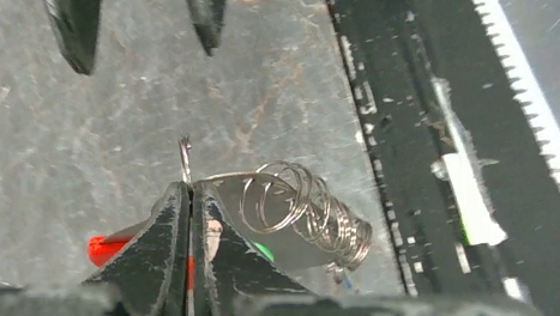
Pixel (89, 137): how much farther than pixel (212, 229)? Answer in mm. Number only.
395
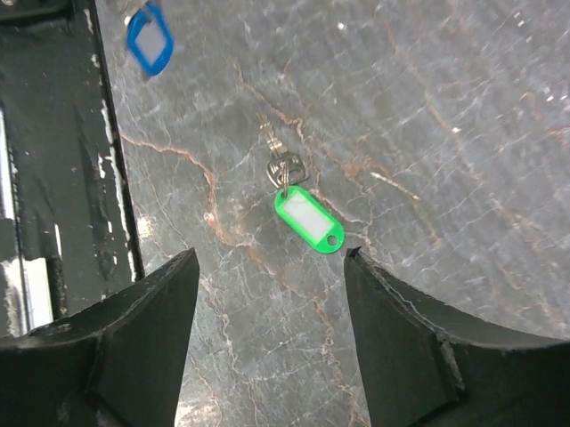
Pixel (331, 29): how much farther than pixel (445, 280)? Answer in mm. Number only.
35
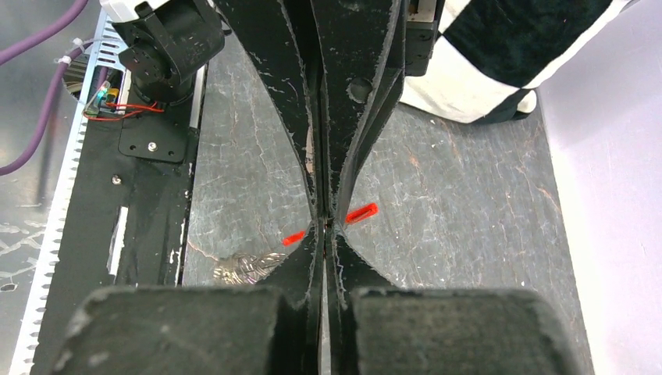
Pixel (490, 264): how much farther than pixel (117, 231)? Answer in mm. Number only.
209
